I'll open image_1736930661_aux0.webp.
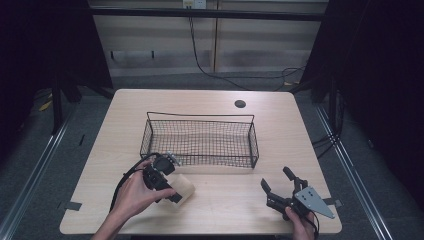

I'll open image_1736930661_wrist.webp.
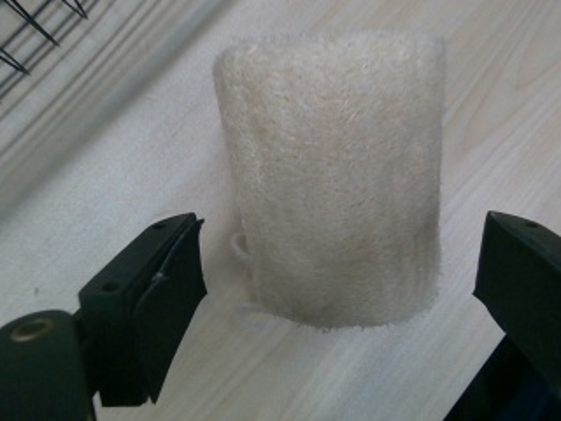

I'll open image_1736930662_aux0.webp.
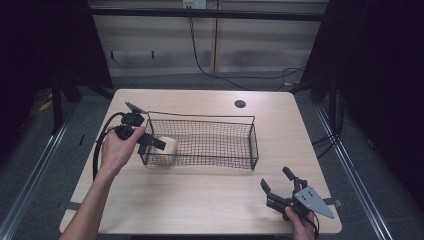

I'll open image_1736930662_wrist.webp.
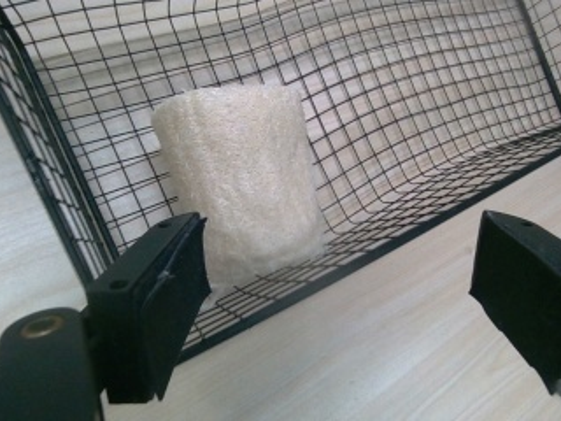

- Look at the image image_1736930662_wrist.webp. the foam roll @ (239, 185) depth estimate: 147 millimeters
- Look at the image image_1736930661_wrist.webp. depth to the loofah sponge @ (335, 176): 91 millimeters
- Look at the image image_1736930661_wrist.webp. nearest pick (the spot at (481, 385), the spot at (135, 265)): The spot at (135, 265)
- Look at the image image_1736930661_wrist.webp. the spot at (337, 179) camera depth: 91 millimeters
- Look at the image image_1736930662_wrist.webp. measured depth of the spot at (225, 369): 196 millimeters
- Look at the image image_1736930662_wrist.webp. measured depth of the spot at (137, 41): 201 millimeters
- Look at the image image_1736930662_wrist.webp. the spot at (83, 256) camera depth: 111 millimeters
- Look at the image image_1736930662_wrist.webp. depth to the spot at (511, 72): 296 millimeters
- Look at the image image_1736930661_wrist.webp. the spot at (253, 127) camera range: 95 millimeters
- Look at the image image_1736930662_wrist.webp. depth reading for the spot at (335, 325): 219 millimeters
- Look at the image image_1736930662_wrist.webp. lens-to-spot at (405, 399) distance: 228 millimeters
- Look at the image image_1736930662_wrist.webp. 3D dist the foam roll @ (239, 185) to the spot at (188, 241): 61 millimeters
